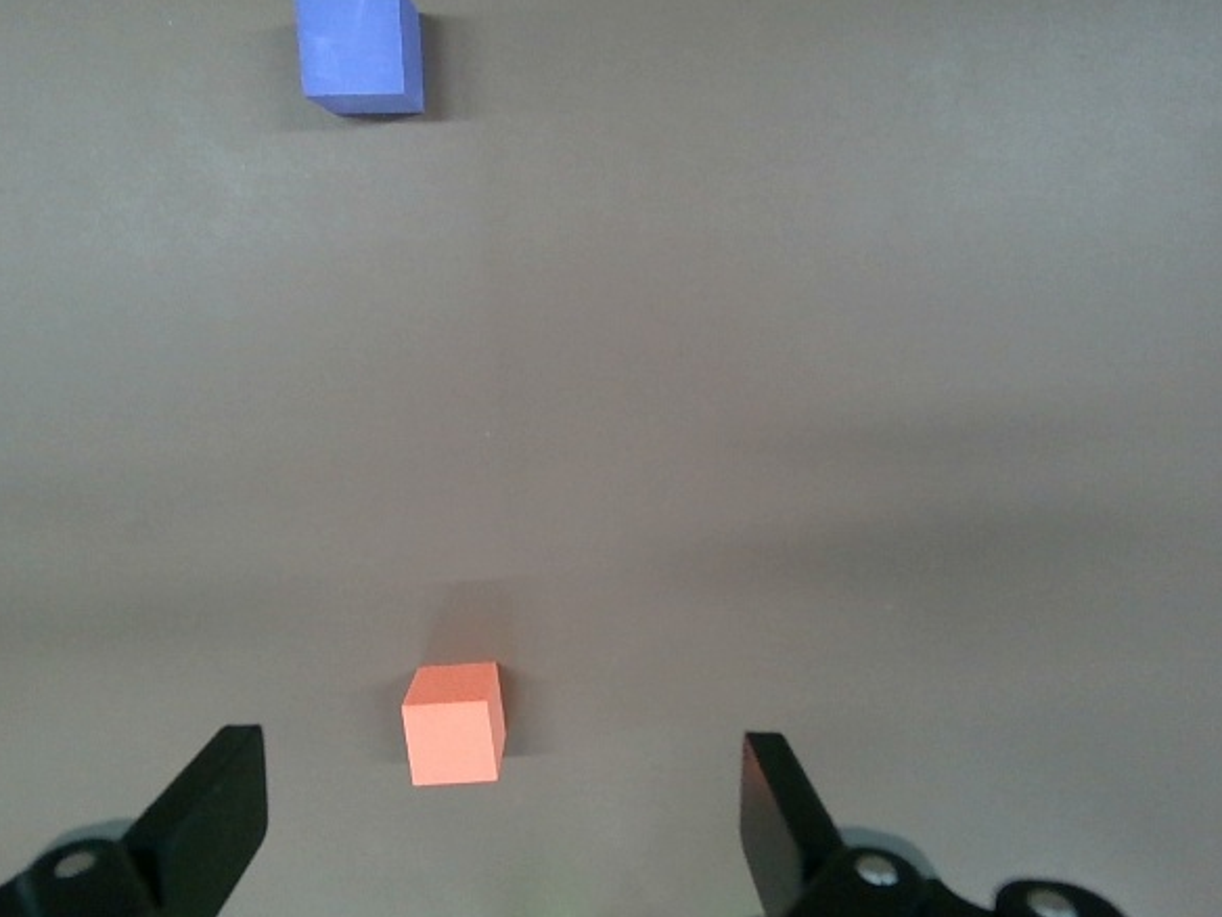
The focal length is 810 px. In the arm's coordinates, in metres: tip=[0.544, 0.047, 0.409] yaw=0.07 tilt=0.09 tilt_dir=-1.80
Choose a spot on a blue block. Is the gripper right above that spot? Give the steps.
Blue block: at (360, 59)
Where the gripper would land: (558, 417)
Offset right in the image: about -0.108 m
Offset up in the image: about 0.221 m
Image right, in the arm's axes = (cos(yaw), sin(yaw)) = (cos(0.07), sin(0.07)) = (0.998, 0.070)
Image up, in the arm's axes = (-sin(yaw), cos(yaw)) = (-0.070, 0.998)
Move = offset right * image right + offset up * image up = -0.108 * (0.998, 0.070) + 0.221 * (-0.070, 0.998) = (-0.123, 0.213) m
Goal = tip + move = (0.544, 0.047) + (-0.123, 0.213) = (0.421, 0.260) m
Distance to move = sqrt((-0.123)^2 + 0.213^2) = 0.246 m
Lined up (within 0.02 m)? 0.246 >= 0.02, so no
